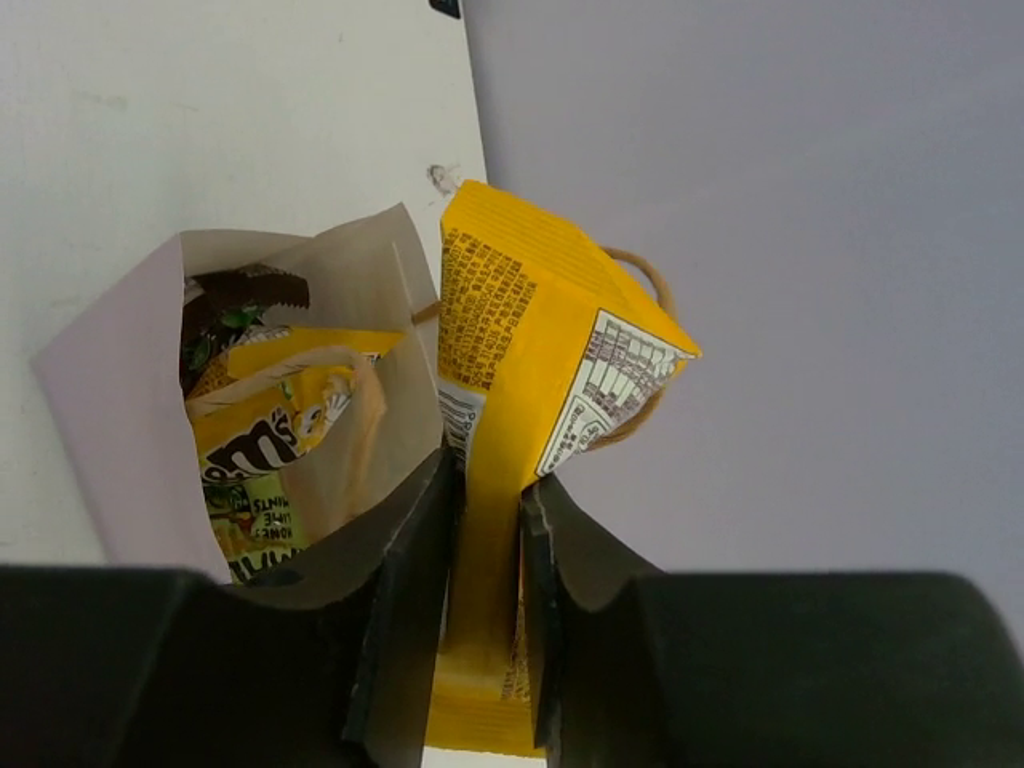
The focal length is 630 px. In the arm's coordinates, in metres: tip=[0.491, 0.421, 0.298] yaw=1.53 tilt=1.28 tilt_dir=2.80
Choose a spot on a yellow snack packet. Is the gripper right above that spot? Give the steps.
Yellow snack packet: pixel (556, 344)
Where the gripper would land: (486, 463)
Error right in the image ≈ -0.014 m, ignoring height (the point only appears right of the landing spot because of the viewpoint)
Error up in the image ≈ 0.017 m
Image right, in the arm's axes = (cos(yaw), sin(yaw)) = (cos(1.53), sin(1.53)) = (0.041, 0.999)
Image up, in the arm's axes = (-sin(yaw), cos(yaw)) = (-0.999, 0.041)
Move = error right × image right + error up × image up = -0.014 × (0.041, 0.999) + 0.017 × (-0.999, 0.041) = (-0.018, -0.013) m
Goal = tip + move = (0.491, 0.421) + (-0.018, -0.013) = (0.473, 0.408) m
Length of the move = √((-0.018)² + (-0.013)²) = 0.022 m
Lined up (within 0.02 m)? 0.022 ≥ 0.02, so no
